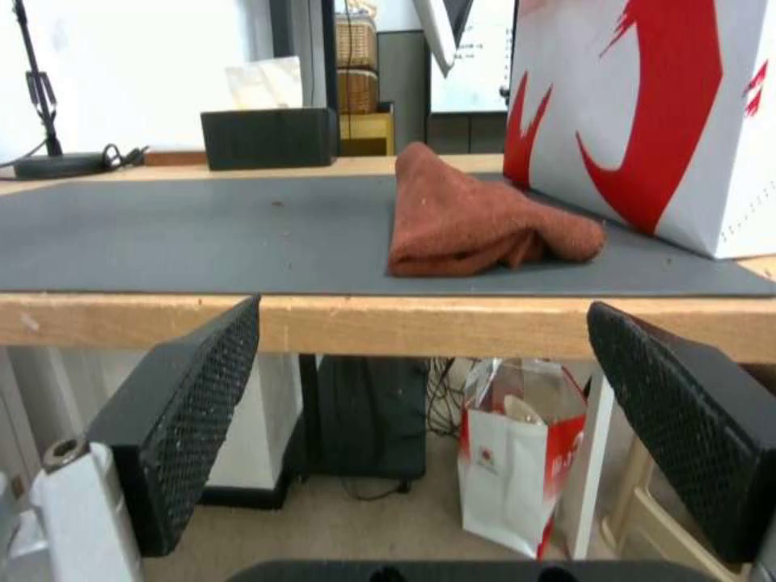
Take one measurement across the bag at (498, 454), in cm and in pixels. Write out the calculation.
True size: about 28.3 cm
Edge pixels: (459, 451), (570, 462)
Size in the image = sqrt((570 - 459)^2 + (462 - 451)^2) = 112 px
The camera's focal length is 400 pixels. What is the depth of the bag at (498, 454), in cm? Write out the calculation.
Distance from the camera = focal length * true size / size in the image = 400 * 28.3 / 112 = 101.1 cm
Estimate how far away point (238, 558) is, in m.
1.077
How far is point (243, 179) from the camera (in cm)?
63.0
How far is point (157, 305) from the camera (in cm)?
22.7
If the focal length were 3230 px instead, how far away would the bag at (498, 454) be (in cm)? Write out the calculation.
Distance from the camera = focal length * true size / size in the image = 3230 * 28.3 / 112 = 816.2 cm
